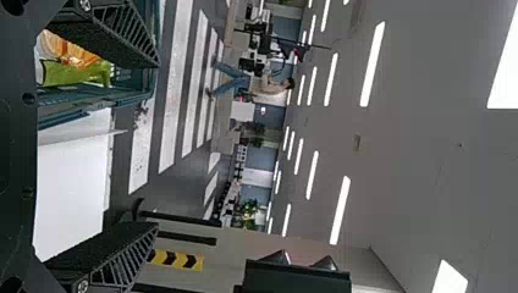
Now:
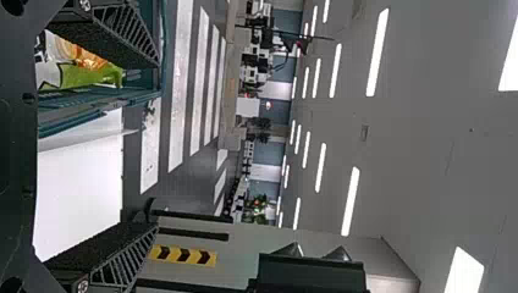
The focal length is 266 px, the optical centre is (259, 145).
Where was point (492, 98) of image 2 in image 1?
[483, 115]
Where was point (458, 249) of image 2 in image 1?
[443, 262]
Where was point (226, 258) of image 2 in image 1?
[213, 263]
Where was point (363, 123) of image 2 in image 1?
[356, 133]
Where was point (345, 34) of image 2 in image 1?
[341, 44]
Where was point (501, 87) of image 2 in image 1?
[490, 104]
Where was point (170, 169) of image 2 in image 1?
[160, 170]
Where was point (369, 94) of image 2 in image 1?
[363, 105]
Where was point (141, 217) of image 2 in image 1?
[128, 218]
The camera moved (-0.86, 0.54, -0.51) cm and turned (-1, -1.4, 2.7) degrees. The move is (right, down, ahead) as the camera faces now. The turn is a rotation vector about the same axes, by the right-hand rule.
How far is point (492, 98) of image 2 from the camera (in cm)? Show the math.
Match in image 1: (483, 115)
Lens distortion: small
Without the rotation = (483, 115) rotated by (1, 1.4, -2.7) degrees = (493, 99)
Parallax in x = 493 − 492 = 1 px, too small to triangulate
Estimated depth ≈ 187.7 cm
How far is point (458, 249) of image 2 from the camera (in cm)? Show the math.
Match in image 1: (443, 262)
Lens distortion: small
Without the rotation = (443, 262) rotated by (1, 1.4, -2.7) degrees = (457, 249)
Parallax in x = 457 − 458 = -1 px, too small to triangulate
Estimated depth ≈ 200.8 cm
